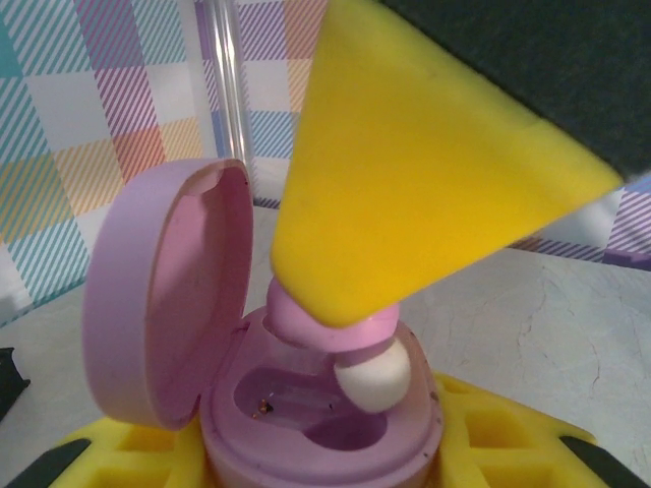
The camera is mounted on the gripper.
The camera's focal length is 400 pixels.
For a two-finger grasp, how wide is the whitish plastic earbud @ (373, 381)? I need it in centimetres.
1.1 cm
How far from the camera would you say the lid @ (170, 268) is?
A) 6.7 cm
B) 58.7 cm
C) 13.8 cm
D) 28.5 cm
A) 6.7 cm
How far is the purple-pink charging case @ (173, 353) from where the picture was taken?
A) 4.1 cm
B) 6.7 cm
B) 6.7 cm
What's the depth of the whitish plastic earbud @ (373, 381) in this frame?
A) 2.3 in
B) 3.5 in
A) 2.3 in
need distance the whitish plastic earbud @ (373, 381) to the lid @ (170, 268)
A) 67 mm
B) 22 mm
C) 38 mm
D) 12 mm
C) 38 mm
